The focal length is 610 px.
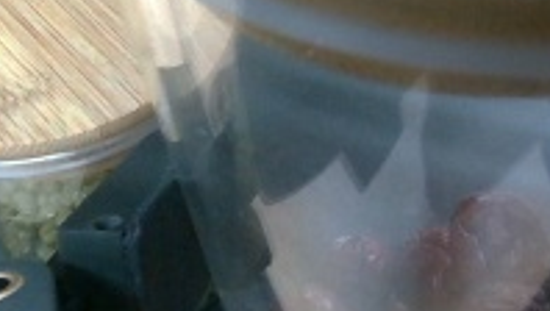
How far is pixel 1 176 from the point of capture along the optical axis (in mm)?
121

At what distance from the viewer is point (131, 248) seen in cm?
7.2

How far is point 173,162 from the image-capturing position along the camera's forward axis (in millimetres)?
88

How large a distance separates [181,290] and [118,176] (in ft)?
0.057

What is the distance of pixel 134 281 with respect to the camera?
73mm

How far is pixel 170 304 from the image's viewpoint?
0.268 feet

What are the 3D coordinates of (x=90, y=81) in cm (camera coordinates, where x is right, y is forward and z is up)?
(-3.4, 12.0, 1.4)

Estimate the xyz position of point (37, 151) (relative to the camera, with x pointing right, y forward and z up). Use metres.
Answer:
(-0.041, 0.115, 0.001)

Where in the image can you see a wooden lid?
(476, 62)

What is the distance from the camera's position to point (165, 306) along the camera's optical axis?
0.263 feet

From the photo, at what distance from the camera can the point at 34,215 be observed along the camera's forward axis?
134mm

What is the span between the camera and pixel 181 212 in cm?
8.5

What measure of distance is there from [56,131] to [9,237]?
34 mm
